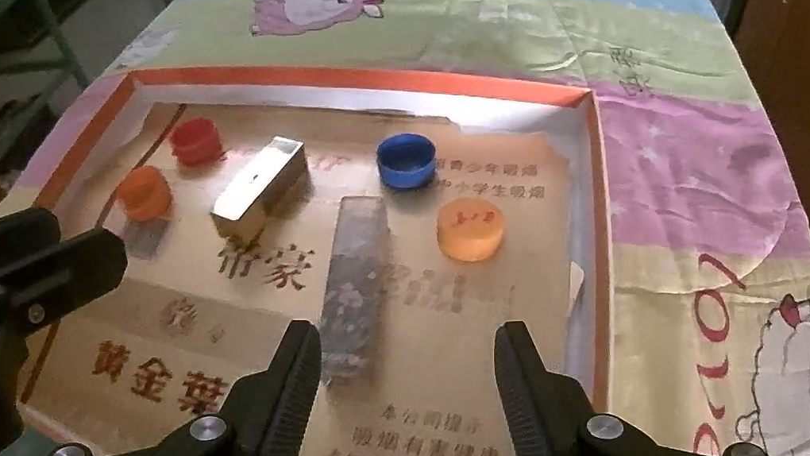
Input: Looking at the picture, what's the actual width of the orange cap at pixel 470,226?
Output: I'd estimate 2.9 centimetres.
